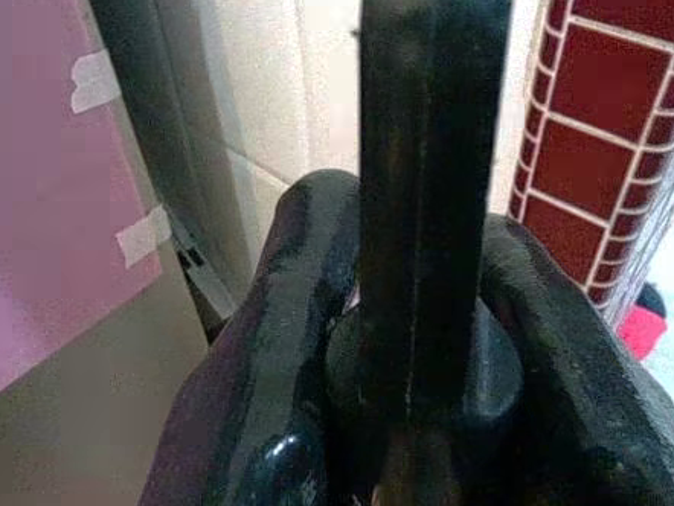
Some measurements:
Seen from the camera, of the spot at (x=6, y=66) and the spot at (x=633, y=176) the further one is the spot at (x=6, y=66).
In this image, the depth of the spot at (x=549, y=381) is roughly 6.1 centimetres.
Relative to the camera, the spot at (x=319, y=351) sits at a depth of 6.4 centimetres.
